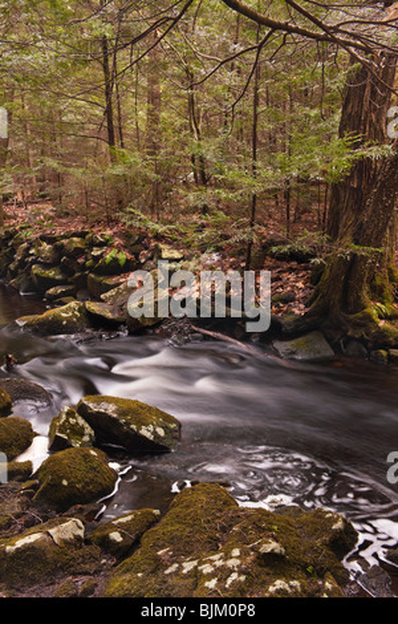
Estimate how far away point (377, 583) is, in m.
2.725
